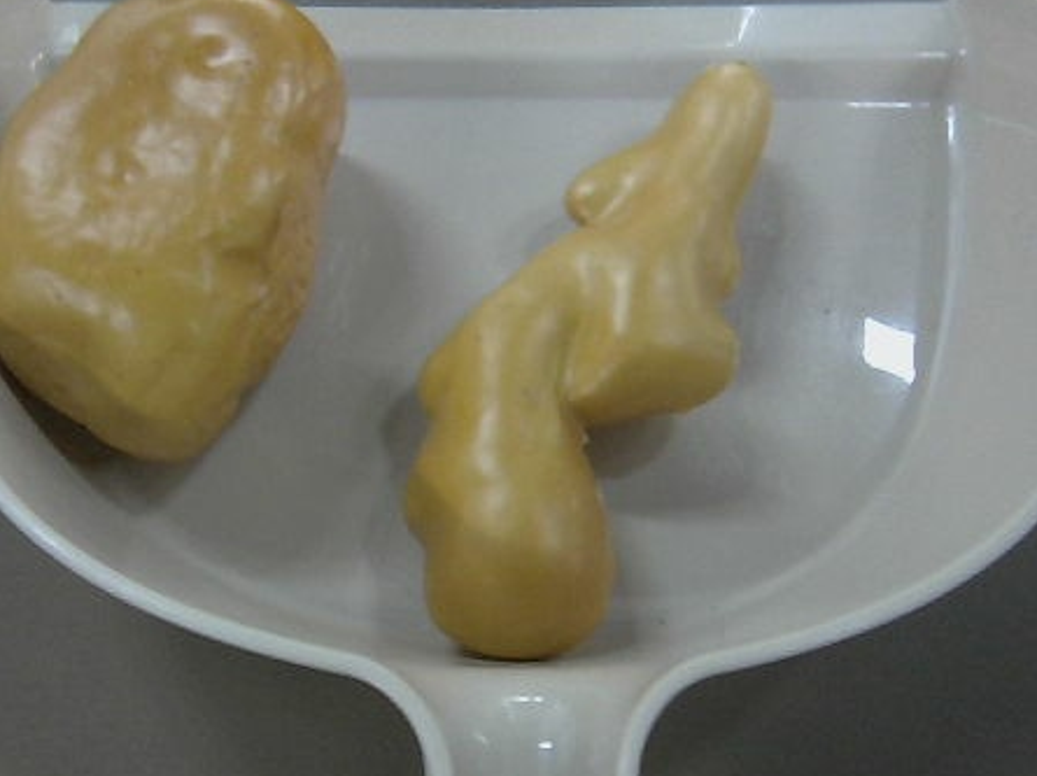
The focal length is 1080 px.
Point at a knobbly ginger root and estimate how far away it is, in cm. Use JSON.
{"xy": [609, 332], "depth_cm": 19.8}
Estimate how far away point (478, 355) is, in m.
0.197
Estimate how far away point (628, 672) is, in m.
0.173
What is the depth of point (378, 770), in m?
0.217
